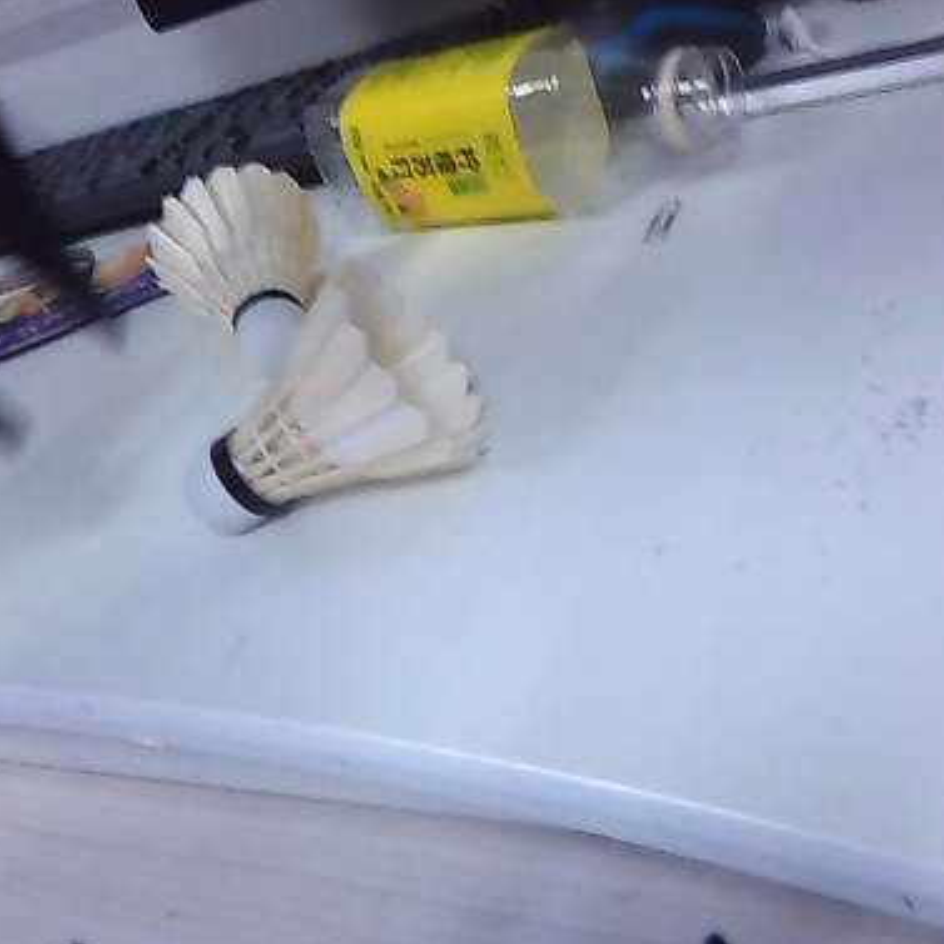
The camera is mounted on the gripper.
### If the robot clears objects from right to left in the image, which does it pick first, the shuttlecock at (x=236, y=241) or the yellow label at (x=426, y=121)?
the yellow label

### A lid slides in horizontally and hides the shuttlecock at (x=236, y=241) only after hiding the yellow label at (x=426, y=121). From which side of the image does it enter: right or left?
right

